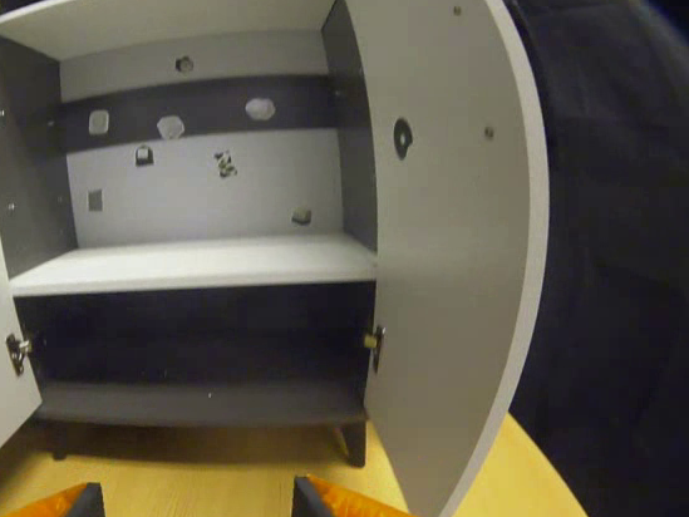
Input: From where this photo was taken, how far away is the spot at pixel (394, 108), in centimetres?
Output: 37.1
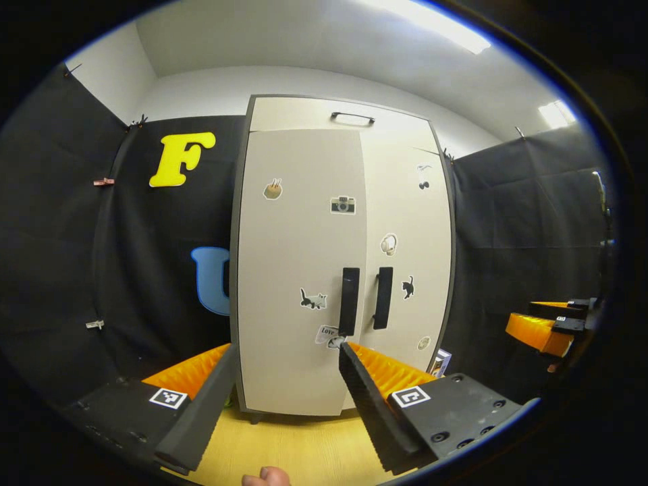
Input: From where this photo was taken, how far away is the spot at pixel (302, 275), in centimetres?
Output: 39.0
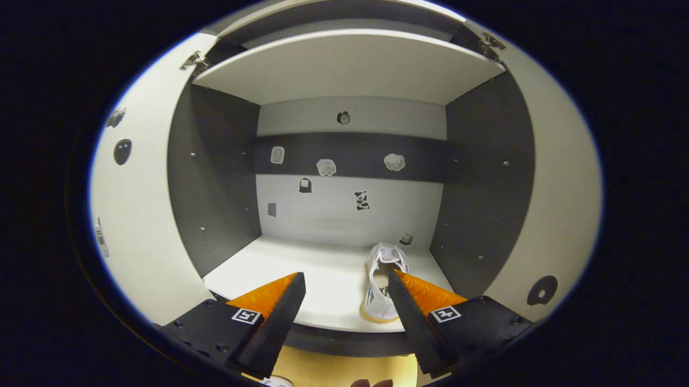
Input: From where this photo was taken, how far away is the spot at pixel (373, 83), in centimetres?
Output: 27.7
